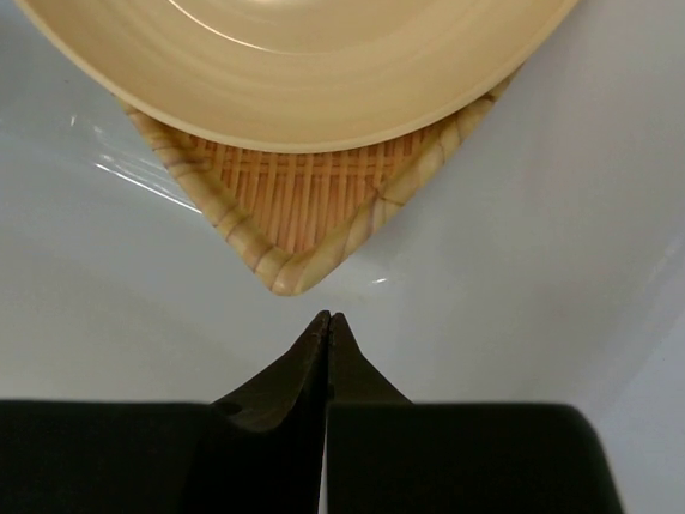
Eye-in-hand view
1. depth from camera for the point at x=544, y=252
21.8 cm
2. Please identify which of the point at x=274, y=326 and the point at x=501, y=40 is nearest the camera.
the point at x=501, y=40
3. Measure the point at x=274, y=326 to the point at x=501, y=40, straight line.
16.4 cm
4. the depth at the point at x=272, y=336?
24.3 cm
5. Is the point at x=110, y=364 less than 40 cm away from where the picture was taken? Write 1 for yes and 0 for no.
1
